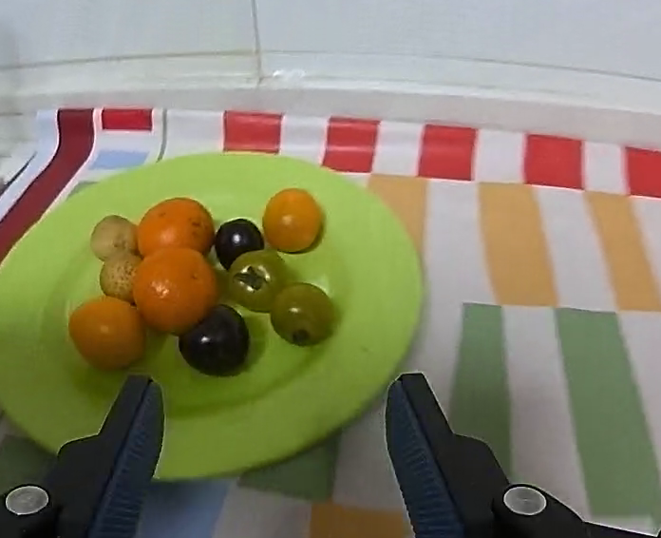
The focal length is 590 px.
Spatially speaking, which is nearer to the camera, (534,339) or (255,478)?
(255,478)

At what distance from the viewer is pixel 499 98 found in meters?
0.364

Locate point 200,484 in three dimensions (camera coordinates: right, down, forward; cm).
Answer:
(-4.9, 8.5, 21.5)

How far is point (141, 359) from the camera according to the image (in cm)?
25.6

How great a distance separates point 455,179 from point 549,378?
0.159 meters

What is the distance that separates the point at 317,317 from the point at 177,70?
237mm

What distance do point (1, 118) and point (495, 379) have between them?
1.369ft

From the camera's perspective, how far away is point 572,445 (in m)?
0.224

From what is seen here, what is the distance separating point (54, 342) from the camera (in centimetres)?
25.5

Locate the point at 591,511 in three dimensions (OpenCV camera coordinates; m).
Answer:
(0.103, 0.095, 0.200)

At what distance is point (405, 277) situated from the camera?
275 millimetres

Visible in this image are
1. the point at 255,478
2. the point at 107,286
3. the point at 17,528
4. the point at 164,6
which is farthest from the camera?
the point at 164,6

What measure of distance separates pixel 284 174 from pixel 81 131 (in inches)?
6.97

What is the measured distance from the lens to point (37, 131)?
16.35 inches

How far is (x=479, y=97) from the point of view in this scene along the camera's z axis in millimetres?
366

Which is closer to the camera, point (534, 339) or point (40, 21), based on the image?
point (534, 339)

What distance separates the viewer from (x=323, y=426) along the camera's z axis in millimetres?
215

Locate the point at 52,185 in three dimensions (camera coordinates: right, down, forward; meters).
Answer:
(-0.194, -0.057, 0.375)

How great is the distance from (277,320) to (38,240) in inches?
6.03

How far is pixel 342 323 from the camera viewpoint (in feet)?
0.866

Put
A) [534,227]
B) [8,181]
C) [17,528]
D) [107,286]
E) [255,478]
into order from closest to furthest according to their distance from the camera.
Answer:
[17,528] → [255,478] → [107,286] → [534,227] → [8,181]

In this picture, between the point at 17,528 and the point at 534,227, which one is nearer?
the point at 17,528

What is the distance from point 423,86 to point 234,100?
0.129 m
